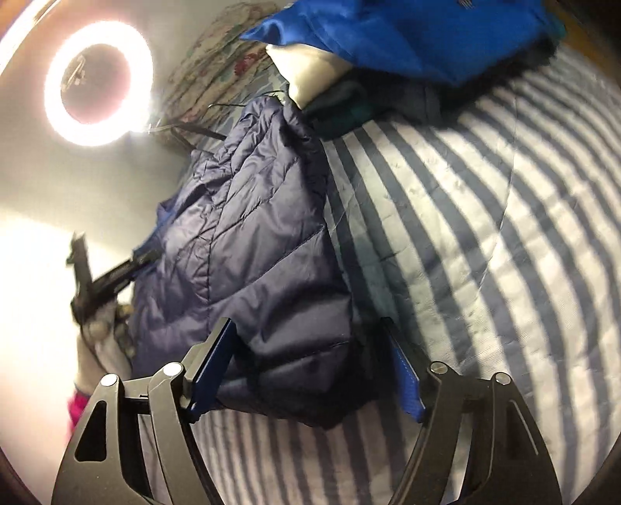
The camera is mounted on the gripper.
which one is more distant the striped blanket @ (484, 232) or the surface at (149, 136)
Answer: The surface at (149, 136).
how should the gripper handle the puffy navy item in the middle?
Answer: grip a fold gently, don't snag it
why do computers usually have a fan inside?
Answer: it moves air over the hot parts so they don't overheat.
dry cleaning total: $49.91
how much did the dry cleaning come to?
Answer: $49.91
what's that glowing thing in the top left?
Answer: a ring light
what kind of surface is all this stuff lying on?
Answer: a striped quilted cover
